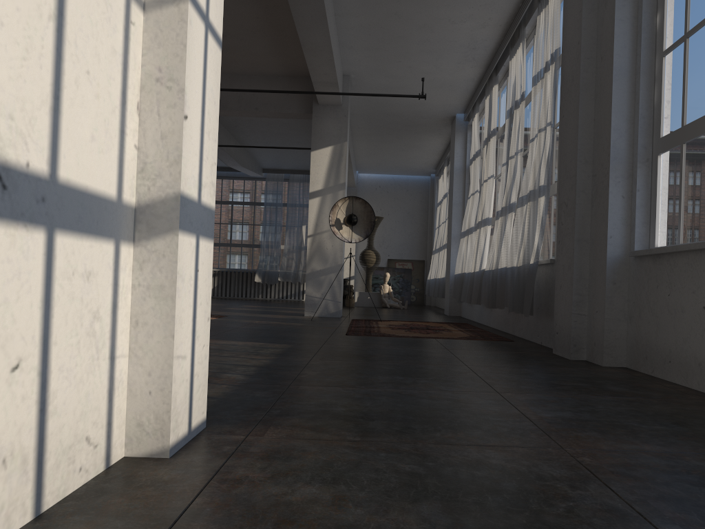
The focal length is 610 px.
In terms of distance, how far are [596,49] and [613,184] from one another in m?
1.23

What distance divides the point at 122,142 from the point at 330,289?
27.0 ft

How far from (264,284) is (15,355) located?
17.4 metres

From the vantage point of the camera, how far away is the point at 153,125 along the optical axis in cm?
184

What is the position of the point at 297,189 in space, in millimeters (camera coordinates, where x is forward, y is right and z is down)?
(18689, -2476, -2720)

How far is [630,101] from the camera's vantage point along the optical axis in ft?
15.1

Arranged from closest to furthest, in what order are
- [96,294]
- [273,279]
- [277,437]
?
[96,294]
[277,437]
[273,279]

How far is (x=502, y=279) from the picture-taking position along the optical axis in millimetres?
7376

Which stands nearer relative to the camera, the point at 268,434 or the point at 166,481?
the point at 166,481

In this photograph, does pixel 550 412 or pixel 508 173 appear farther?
pixel 508 173

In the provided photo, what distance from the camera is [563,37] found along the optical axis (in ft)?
19.3

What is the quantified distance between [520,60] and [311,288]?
4673 millimetres

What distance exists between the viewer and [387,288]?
50.1 feet

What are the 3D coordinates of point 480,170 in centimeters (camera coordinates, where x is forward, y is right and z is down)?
(1093, 183, -192)

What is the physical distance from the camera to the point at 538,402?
2.98 meters

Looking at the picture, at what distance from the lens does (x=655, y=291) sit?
415cm

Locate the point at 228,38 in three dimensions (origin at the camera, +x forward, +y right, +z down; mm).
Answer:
(8666, -2129, -3394)

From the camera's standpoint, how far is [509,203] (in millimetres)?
7505

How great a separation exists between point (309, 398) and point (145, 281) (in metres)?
1.23

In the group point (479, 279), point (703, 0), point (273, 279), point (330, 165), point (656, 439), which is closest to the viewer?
point (656, 439)

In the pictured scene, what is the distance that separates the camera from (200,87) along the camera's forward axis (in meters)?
2.01

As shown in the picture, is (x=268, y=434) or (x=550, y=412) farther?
(x=550, y=412)

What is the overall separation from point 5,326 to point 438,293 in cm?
1312
